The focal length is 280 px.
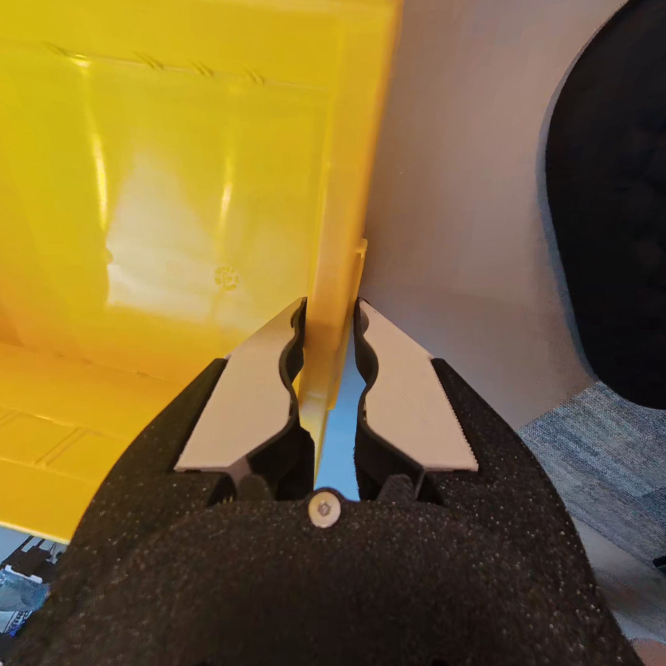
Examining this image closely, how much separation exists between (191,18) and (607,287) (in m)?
0.183

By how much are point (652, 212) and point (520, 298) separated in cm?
5.4

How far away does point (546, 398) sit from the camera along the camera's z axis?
0.567 feet

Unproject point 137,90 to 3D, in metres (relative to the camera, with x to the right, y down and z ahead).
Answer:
(-0.089, -0.110, 0.127)

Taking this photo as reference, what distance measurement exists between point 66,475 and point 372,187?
0.232 meters

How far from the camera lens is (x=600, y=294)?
4.96 inches

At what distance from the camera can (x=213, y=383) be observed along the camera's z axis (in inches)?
3.36

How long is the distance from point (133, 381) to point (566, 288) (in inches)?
11.30

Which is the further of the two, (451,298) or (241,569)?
(451,298)

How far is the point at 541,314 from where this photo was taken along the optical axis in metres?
0.148

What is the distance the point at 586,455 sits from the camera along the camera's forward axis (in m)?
1.030

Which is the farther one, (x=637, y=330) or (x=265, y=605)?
(x=637, y=330)

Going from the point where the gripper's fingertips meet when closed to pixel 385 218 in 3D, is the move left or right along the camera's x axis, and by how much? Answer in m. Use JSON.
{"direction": "right", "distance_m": 0.026}

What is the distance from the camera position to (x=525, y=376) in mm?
167

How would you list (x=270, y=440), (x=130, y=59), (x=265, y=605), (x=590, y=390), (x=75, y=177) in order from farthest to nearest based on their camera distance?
1. (x=590, y=390)
2. (x=75, y=177)
3. (x=130, y=59)
4. (x=270, y=440)
5. (x=265, y=605)

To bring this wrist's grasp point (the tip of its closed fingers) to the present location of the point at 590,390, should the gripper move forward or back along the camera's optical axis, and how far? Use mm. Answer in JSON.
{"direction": "forward", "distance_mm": 753}

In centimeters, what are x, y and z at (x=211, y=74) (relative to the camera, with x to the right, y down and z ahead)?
(-5.0, -10.7, 11.6)

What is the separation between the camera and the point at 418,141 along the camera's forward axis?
0.123 metres

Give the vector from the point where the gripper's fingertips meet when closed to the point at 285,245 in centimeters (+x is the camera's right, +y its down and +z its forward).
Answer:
(-2.5, -3.2, -0.3)

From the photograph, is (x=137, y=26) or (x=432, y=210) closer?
(x=137, y=26)

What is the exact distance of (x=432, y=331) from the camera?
0.164 m

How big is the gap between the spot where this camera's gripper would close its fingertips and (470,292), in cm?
7.4

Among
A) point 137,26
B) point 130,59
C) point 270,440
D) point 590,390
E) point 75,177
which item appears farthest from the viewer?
point 590,390

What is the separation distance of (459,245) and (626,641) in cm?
13.4

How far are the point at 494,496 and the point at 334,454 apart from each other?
185mm

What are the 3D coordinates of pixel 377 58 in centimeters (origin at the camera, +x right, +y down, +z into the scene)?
(1.2, -7.4, 7.5)

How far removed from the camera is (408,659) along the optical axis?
0.037 metres
